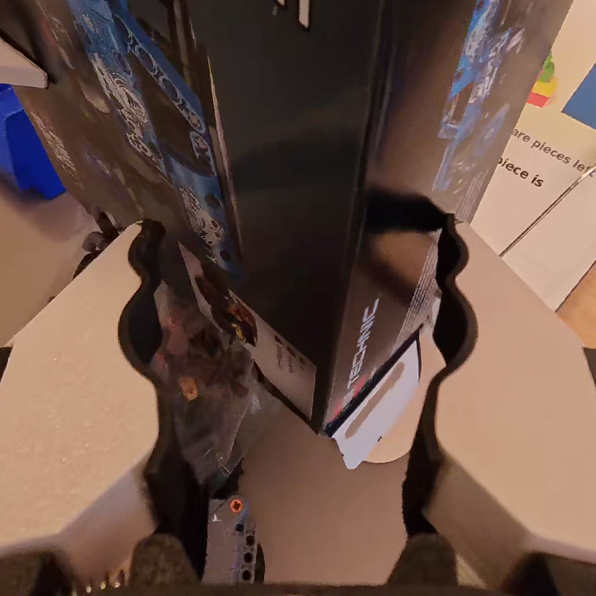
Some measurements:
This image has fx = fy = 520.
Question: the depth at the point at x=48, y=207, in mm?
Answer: 477 millimeters

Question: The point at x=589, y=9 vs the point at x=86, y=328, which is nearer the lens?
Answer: the point at x=86, y=328

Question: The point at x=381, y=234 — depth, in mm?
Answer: 110 millimeters

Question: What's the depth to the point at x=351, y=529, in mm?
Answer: 328 millimeters

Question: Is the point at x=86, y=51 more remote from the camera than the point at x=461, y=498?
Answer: yes

